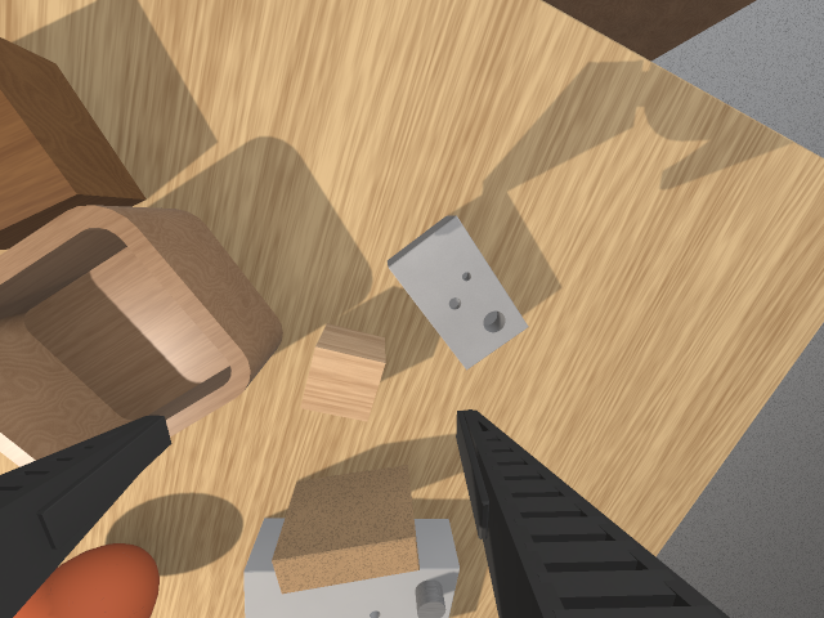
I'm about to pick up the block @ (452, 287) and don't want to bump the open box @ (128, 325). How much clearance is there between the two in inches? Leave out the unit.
3.2
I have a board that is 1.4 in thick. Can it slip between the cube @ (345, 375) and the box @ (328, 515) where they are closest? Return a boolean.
True
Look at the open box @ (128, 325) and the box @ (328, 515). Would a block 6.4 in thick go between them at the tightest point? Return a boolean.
False
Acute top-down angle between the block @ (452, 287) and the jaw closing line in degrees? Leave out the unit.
54
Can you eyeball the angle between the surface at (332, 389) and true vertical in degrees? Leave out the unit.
90
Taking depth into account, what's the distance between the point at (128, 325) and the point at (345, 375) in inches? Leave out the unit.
5.4
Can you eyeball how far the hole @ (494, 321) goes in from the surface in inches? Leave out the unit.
0.5
